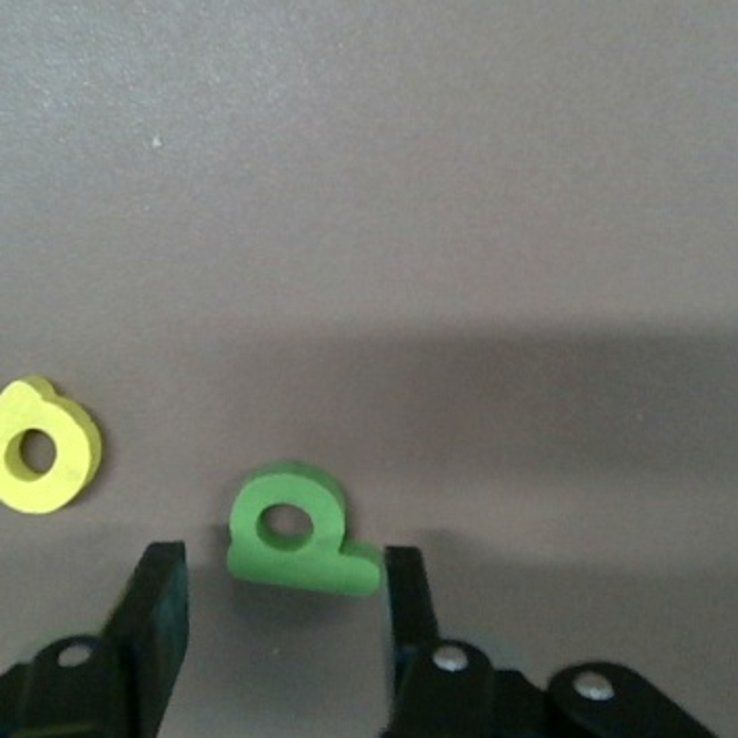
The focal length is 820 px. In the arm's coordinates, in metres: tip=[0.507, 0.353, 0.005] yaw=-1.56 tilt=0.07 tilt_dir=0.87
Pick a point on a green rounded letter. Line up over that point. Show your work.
Green rounded letter: pixel (295, 530)
Where the gripper would land: (291, 581)
Offset right in the picture: about 0.000 m
Offset up in the picture: about 0.009 m
Picture right, in the arm's axes = (cos(yaw), sin(yaw)) = (cos(-1.56), sin(-1.56)) = (0.011, -1.000)
Picture up, in the arm's axes = (-sin(yaw), cos(yaw)) = (1.000, 0.011)
Move = offset right * picture right + offset up * picture up = 0.000 * (0.011, -1.000) + 0.009 * (1.000, 0.011) = (0.009, 0.000) m
Goal = tip + move = (0.507, 0.353) + (0.009, 0.000) = (0.516, 0.353) m
Distance to move = sqrt(0.009^2 + 0.000^2) = 0.009 m
Lined up before the move (within 0.02 m)? 0.009 < 0.02, so yes
